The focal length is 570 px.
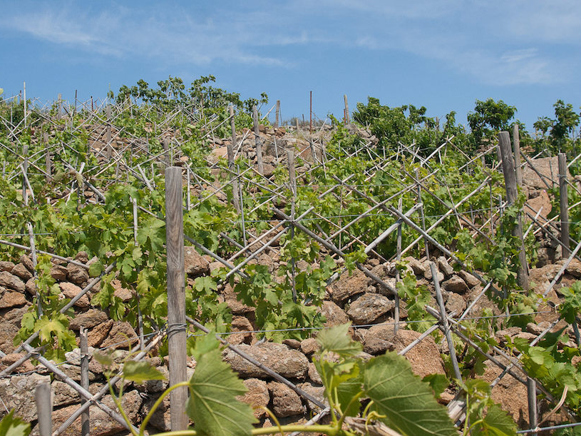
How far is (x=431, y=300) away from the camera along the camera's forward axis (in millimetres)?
5923

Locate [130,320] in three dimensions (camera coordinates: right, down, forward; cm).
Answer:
(-123, 79, 437)

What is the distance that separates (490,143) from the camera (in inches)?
710

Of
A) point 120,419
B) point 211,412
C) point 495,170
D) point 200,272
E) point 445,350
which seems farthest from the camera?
point 495,170

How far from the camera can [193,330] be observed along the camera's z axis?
14.1 feet

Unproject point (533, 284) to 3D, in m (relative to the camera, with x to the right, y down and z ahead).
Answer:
(2.37, 0.65, 5.73)

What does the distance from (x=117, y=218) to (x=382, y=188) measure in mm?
5921

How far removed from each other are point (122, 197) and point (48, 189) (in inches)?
86.3

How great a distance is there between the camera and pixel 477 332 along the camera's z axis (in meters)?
3.33

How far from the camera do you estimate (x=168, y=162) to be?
35.1ft

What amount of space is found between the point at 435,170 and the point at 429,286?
143 inches

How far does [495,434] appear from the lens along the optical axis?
187 centimetres

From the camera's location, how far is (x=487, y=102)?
1913cm

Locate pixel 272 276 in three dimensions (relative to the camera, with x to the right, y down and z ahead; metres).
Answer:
(-0.21, 0.68, 6.64)

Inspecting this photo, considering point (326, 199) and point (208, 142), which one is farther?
point (208, 142)

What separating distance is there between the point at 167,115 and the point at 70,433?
1583 cm

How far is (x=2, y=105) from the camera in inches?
784

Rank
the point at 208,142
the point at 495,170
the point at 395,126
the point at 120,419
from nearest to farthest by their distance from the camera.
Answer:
1. the point at 120,419
2. the point at 495,170
3. the point at 208,142
4. the point at 395,126

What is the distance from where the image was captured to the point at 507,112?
19.0m

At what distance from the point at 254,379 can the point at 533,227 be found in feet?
15.3

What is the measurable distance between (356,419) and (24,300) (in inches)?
215

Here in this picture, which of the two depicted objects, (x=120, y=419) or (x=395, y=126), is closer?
(x=120, y=419)
